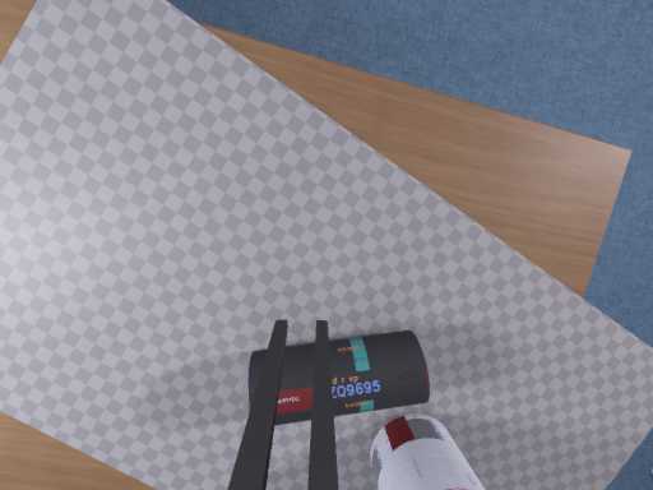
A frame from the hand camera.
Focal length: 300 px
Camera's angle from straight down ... 8°
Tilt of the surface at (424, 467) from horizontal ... 90°
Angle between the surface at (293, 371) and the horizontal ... 45°
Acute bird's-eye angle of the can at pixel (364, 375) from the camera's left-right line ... 6°
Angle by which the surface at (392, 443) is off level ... 90°
